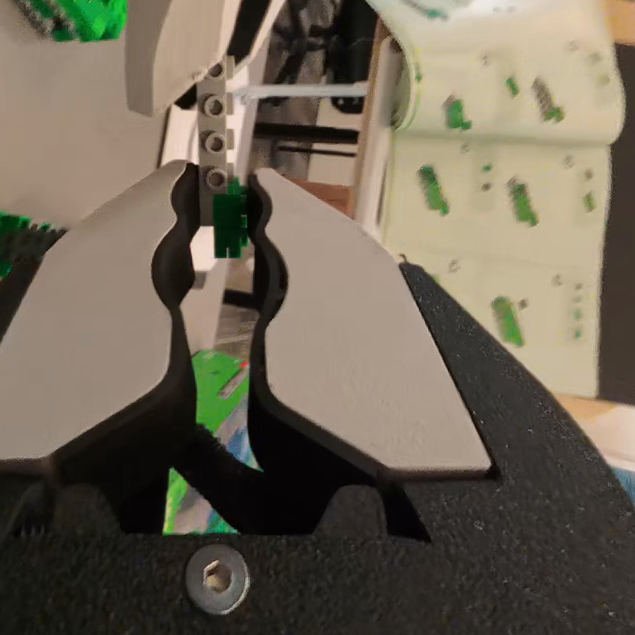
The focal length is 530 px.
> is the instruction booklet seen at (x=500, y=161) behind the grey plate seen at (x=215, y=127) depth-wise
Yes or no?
Yes
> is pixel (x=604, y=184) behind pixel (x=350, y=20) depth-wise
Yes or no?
No
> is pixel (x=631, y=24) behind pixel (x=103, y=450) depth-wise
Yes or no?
Yes
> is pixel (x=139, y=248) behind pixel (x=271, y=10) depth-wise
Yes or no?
No
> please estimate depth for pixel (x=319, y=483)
Pixel (x=319, y=483) sits about 7.6 cm away.
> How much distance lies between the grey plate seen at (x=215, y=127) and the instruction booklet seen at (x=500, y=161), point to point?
approx 36.9 cm
